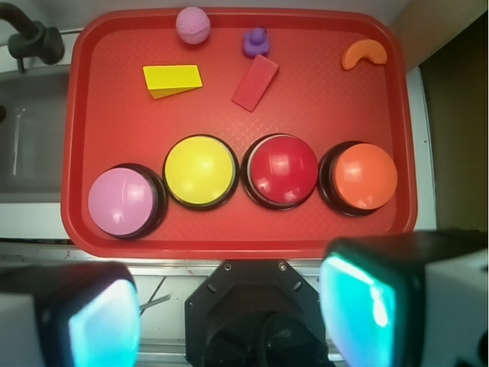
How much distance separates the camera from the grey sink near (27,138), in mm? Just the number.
309
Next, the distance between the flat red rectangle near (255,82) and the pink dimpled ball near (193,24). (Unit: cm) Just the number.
9.4
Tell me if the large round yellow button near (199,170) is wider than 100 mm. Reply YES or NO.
NO
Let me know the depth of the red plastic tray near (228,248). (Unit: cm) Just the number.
28.0
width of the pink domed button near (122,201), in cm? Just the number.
7.9
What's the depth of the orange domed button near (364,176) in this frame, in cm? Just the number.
26.7
